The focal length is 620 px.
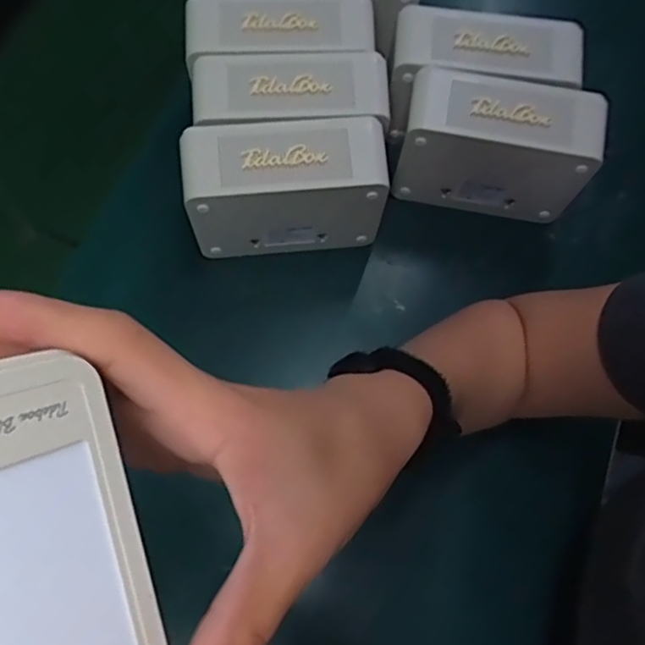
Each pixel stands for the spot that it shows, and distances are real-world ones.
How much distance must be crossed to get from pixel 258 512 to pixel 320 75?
0.34 metres

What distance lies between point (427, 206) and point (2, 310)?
40.8cm

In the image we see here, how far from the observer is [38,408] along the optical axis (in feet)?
0.47

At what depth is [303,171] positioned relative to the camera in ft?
1.32

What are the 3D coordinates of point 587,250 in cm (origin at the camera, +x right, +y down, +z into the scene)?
(21.8, -5.9, 50.6)

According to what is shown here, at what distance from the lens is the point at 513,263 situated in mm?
515

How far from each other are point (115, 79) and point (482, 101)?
30.1 centimetres

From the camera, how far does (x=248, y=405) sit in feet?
0.60

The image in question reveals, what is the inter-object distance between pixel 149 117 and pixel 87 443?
0.42 meters

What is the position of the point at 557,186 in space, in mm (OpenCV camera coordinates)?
(173, -100, 454)

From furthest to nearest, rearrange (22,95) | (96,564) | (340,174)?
(22,95) > (340,174) > (96,564)

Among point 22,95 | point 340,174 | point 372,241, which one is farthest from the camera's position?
point 22,95

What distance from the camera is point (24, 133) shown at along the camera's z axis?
56.8 cm

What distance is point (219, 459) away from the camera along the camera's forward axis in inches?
6.87

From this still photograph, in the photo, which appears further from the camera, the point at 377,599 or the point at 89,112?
the point at 89,112

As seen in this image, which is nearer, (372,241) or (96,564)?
(96,564)

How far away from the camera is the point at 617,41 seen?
0.48m

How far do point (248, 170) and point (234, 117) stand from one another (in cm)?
4.4

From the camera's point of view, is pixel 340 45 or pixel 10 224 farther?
pixel 10 224

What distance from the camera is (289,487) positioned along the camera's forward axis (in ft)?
0.60

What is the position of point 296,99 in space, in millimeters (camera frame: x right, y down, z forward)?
(-18, -152, 420)

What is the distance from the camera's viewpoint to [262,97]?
0.42 meters

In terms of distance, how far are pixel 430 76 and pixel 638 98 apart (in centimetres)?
31.7
